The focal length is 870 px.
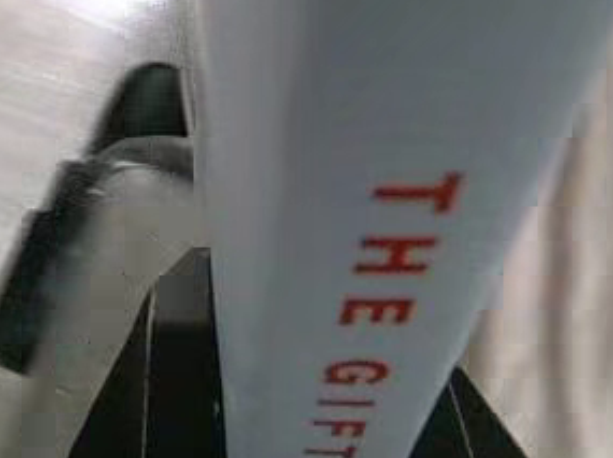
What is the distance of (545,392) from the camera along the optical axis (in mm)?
324

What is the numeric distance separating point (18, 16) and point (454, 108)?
22.90 inches

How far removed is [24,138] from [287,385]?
573mm

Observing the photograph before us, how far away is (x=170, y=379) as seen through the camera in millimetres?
76

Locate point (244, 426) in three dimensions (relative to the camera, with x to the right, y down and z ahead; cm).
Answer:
(-0.5, 1.4, 6.4)

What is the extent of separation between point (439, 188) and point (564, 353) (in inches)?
11.28

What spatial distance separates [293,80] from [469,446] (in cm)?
4.4

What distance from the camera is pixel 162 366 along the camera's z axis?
0.252ft

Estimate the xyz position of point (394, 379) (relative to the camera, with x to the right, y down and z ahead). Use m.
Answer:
(0.006, 0.010, 0.060)

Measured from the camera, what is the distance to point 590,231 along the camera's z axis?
1.079ft

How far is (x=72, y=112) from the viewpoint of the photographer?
59.2 centimetres

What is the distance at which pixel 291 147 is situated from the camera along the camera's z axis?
4.9 cm

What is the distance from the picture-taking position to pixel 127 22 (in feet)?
1.909

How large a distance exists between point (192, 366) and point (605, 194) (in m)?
0.278

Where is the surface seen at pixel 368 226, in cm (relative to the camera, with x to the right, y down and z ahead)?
(0.4, 0.0, 5.2)

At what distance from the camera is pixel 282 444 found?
0.064 m

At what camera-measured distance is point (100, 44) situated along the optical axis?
0.583m
